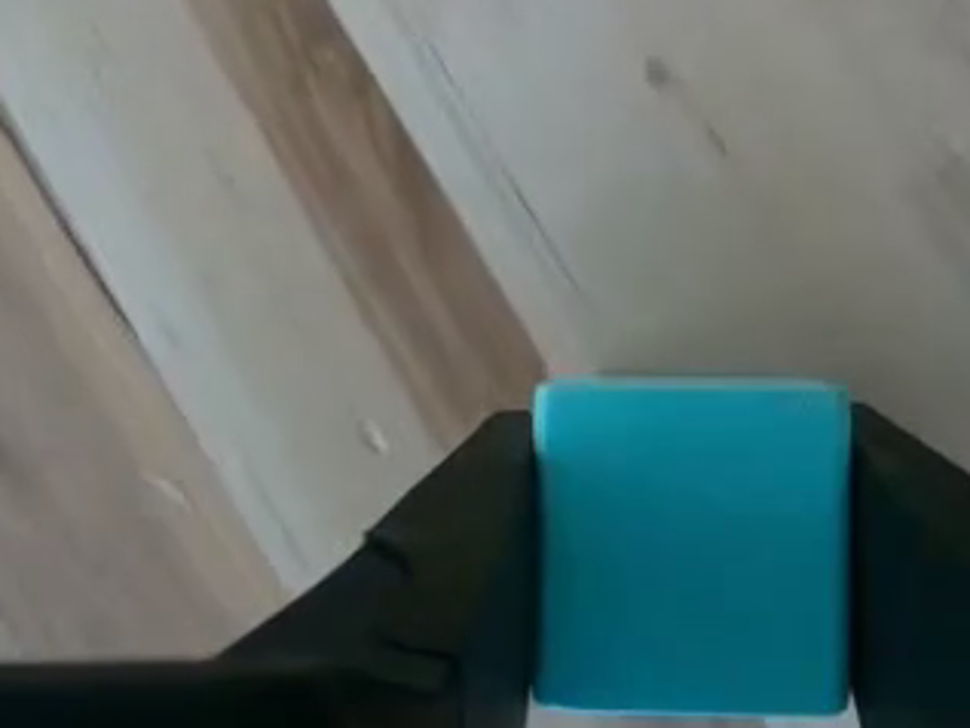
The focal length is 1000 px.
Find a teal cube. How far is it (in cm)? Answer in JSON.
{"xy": [690, 466], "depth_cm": 9.2}
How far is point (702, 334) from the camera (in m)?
0.122
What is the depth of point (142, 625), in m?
0.128
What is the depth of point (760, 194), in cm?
12.2
